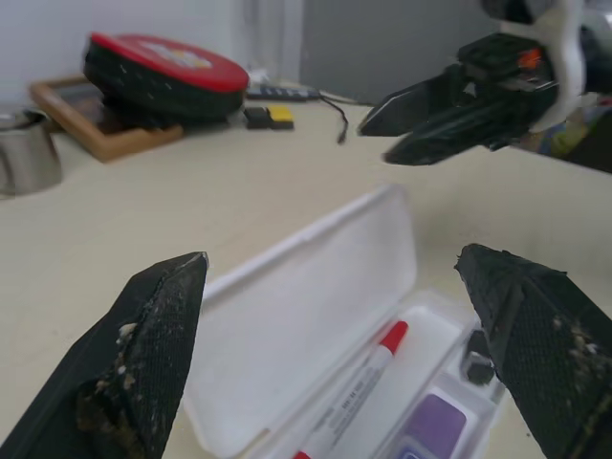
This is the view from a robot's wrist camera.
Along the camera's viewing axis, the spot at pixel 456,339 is 285 millimeters out.
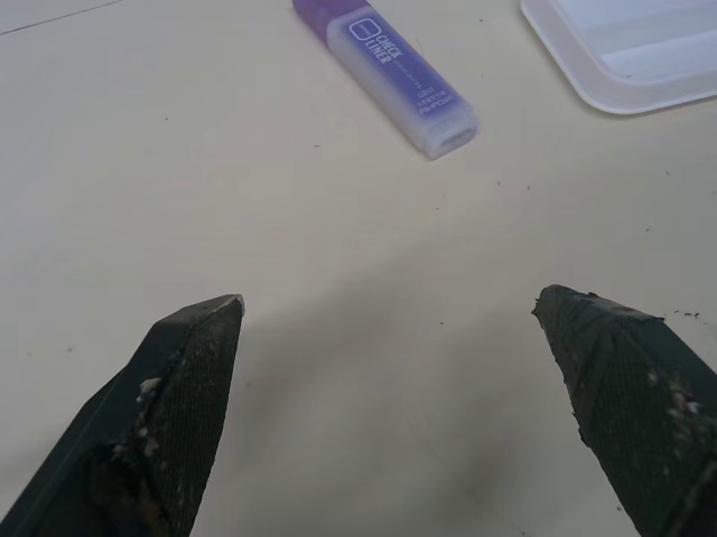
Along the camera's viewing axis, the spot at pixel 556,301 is 95 millimeters out.
